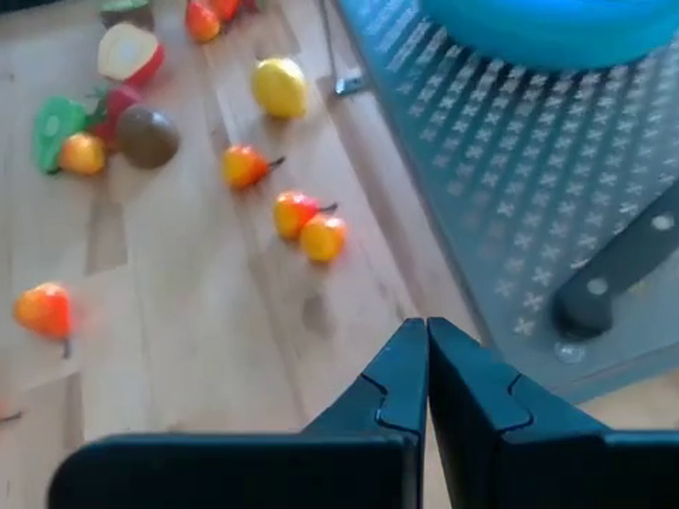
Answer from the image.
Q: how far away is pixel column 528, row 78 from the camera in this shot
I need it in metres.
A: About 0.216 m from the camera.
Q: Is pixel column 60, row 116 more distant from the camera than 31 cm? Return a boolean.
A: true
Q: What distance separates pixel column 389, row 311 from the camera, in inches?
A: It's about 12.3 in away.
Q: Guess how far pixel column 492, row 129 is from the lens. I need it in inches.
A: That's 8.0 in.
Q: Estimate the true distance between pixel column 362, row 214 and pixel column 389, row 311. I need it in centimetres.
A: About 8.2 cm, straight-line.
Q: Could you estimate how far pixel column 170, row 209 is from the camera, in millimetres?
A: Around 373 mm.
